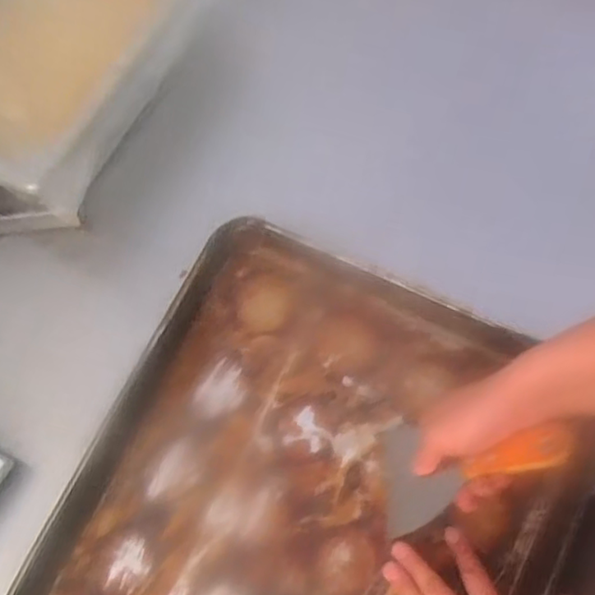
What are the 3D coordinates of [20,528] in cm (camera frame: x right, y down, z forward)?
(-29.9, 25.2, 67.6)

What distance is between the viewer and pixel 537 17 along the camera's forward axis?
3.427 ft

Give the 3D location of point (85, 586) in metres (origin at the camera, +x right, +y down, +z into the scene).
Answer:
(-0.192, 0.264, 0.556)

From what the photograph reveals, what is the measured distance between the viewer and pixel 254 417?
0.592 meters

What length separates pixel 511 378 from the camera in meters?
0.457

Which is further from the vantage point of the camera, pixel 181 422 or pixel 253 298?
pixel 253 298

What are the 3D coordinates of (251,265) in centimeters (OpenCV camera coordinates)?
(-4.5, -2.5, 67.1)

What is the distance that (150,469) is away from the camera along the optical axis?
0.582 meters

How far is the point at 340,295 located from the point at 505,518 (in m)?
0.264

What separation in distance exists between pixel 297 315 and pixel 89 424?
321mm

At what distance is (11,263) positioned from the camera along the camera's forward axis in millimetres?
782

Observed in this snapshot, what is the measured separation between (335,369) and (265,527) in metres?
0.167

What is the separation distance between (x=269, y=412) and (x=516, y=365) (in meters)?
0.237

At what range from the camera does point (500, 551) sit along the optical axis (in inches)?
21.60

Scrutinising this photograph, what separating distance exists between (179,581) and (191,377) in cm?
18.6

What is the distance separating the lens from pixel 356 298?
64.4 cm

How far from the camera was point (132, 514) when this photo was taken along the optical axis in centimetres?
57.4

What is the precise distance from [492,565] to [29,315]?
1.922ft

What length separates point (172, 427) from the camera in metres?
0.587
